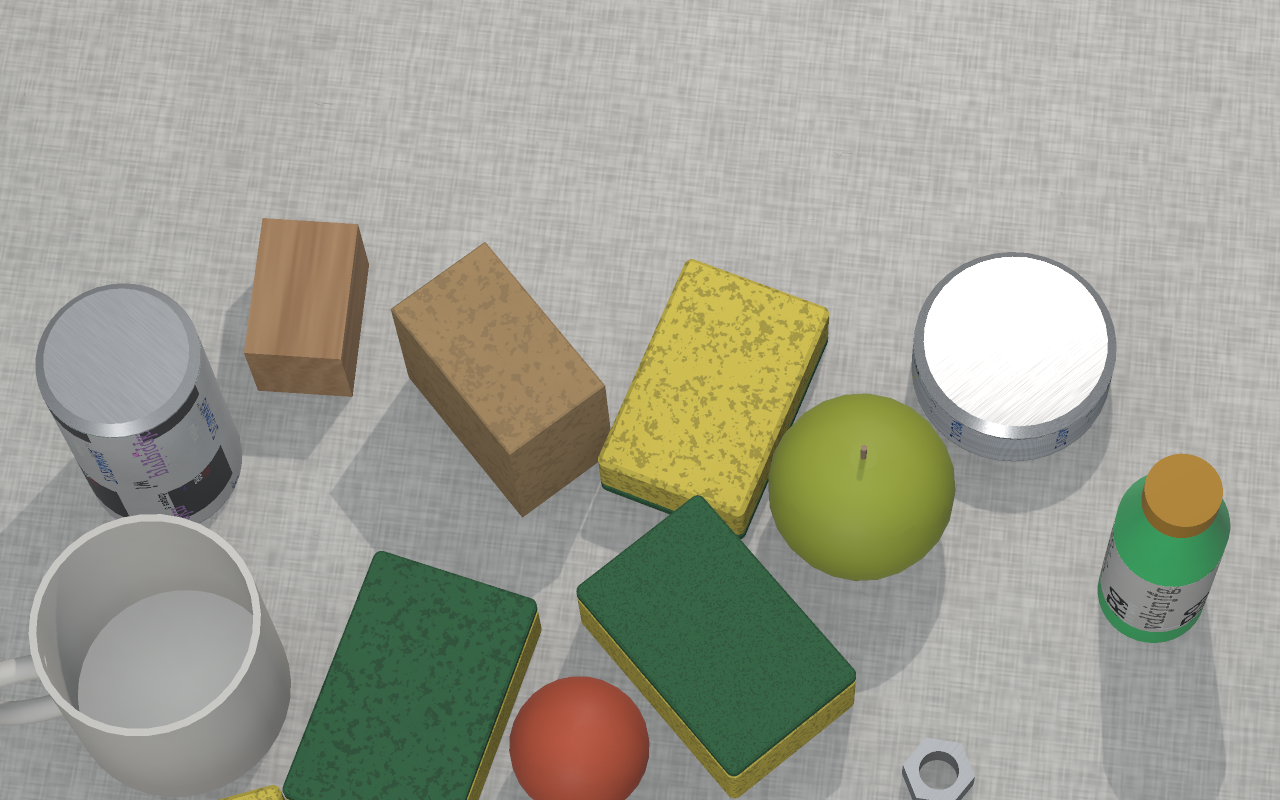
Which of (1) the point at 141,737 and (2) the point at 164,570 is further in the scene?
(2) the point at 164,570

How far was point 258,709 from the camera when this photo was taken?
1.387 metres

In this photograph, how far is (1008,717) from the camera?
1423 mm

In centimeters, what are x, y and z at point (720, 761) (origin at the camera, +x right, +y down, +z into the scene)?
(3.2, 14.4, 137.9)

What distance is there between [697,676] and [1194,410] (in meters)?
0.251

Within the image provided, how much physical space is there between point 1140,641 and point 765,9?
0.335m

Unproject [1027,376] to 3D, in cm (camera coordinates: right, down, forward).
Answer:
(16.2, -1.0, 144.0)

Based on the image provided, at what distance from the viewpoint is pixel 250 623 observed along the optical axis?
1.446 meters

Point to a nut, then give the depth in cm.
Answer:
(944, 754), 140.8 cm

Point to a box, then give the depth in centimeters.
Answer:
(503, 378), 140.3 centimeters

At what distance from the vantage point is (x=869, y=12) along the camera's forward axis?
154.5 centimetres

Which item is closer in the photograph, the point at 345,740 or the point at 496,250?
the point at 345,740

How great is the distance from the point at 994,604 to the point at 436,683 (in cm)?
23.6

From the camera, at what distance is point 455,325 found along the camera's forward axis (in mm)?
1413

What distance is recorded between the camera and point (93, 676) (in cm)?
143.9

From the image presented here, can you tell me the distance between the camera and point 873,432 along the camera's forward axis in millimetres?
1396

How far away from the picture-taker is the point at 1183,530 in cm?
132.4

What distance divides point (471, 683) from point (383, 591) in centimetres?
5.4
